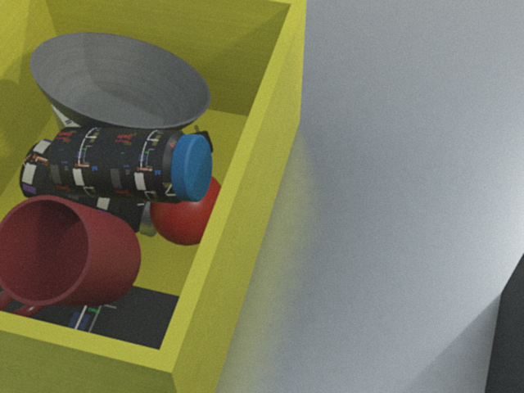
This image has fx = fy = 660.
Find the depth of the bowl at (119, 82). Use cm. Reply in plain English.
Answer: In this image, the depth of the bowl at (119, 82) is roughly 70.0 cm.
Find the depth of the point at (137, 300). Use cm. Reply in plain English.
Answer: In this image, the depth of the point at (137, 300) is roughly 52.4 cm.
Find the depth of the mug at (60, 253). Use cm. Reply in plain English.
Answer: In this image, the depth of the mug at (60, 253) is roughly 52.9 cm.
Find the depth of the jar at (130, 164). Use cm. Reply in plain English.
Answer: In this image, the depth of the jar at (130, 164) is roughly 53.3 cm.
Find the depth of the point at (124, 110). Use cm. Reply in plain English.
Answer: In this image, the depth of the point at (124, 110) is roughly 66.7 cm.
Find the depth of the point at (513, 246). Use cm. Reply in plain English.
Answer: In this image, the depth of the point at (513, 246) is roughly 67.0 cm.
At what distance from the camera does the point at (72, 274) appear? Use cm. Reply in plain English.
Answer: From the look of it, the point at (72, 274) is 52.4 cm from the camera.
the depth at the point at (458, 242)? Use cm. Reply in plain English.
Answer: The point at (458, 242) sits 67.3 cm from the camera.
